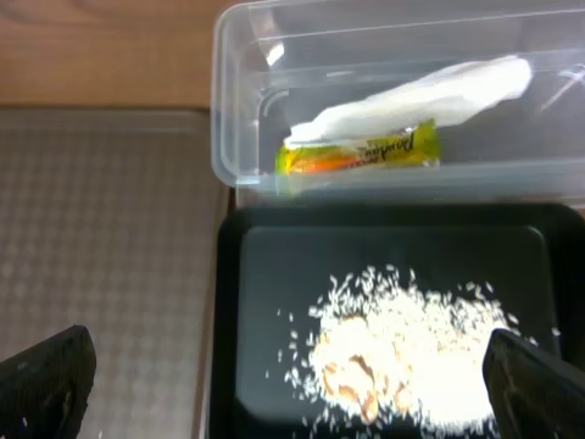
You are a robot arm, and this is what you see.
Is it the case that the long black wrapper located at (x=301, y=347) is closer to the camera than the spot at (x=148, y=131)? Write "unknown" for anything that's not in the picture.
unknown

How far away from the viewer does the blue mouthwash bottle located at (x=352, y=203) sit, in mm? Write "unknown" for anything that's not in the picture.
unknown

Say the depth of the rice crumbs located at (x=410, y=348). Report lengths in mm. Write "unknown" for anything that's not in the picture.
307 mm

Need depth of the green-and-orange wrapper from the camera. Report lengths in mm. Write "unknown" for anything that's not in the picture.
319 mm

